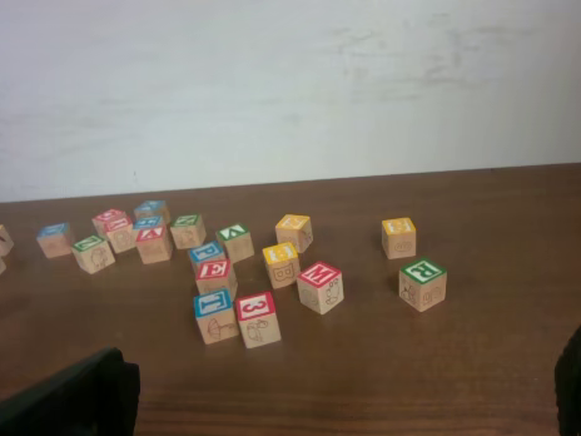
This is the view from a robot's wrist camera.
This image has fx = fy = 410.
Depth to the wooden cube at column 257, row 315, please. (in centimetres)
32.8 cm

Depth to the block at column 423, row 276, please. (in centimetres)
34.7 cm

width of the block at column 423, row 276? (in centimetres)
4.4 cm

